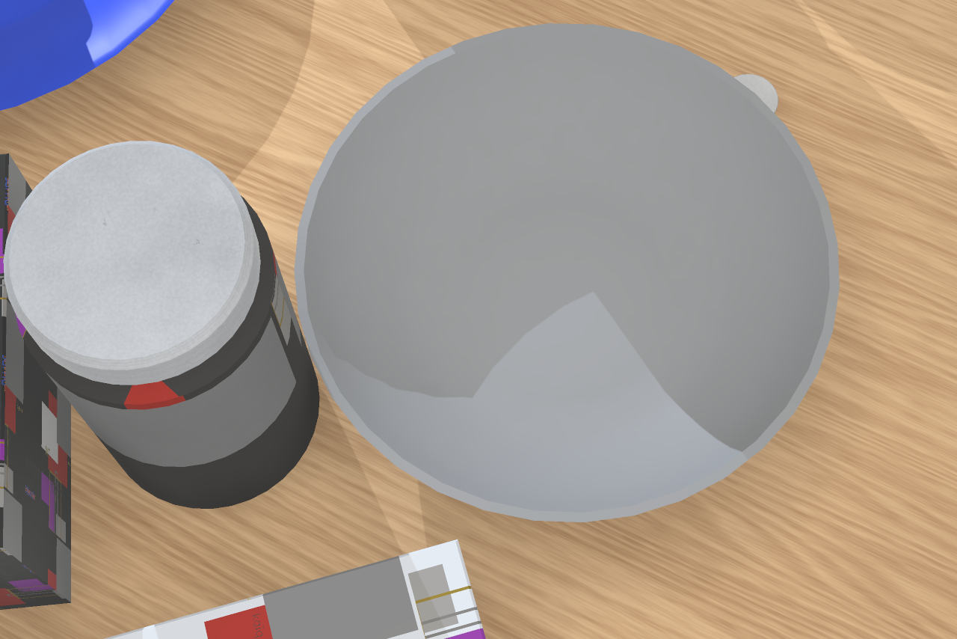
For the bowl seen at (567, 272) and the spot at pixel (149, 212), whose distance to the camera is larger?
The bowl seen at (567, 272)
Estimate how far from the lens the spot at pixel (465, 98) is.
54.0 cm
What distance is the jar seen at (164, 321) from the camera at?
40.0 cm
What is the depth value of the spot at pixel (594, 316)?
53.0 cm
